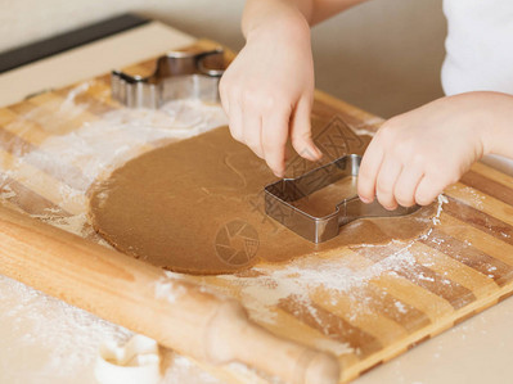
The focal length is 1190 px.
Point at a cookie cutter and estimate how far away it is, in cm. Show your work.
Location: (314, 184)
Edge pixels: (265, 203), (418, 206)
Size in the image = √((418 - 265)² + (206 - 203)²) = 153 px
True size ≈ 10.0 cm
Distance = focal length · true size / size in the image = 1190 · 10.0 / 153 = 77.8 cm
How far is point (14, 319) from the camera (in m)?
0.690
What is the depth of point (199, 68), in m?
0.953
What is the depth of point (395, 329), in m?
0.675
